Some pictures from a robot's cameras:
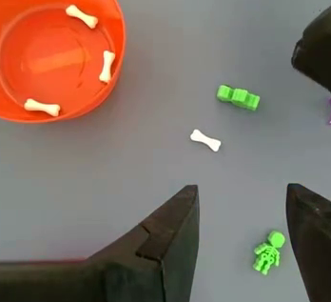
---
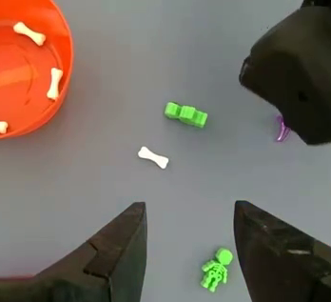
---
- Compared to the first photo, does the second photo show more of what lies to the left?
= no
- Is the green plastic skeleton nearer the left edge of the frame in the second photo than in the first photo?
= yes
